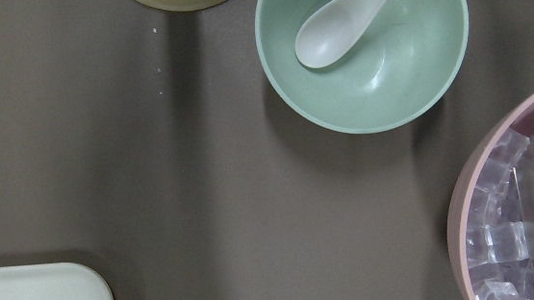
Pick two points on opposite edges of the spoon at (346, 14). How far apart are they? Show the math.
Real span ~ 3.1 cm
Edge pixels: (332, 0), (363, 31)
Span in the image = sqrt((363 - 332)**2 + (31 - 0)**2) = 44 px
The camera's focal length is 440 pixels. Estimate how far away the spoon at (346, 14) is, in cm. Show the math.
Depth = focal length * real span / span in the image = 440 * 3.1 / 44 = 31.0 cm
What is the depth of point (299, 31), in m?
0.319
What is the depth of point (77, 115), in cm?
33.8
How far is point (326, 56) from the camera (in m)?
0.322
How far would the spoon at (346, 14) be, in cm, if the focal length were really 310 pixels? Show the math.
Depth = focal length * real span / span in the image = 310 * 3.1 / 44 = 21.8 cm
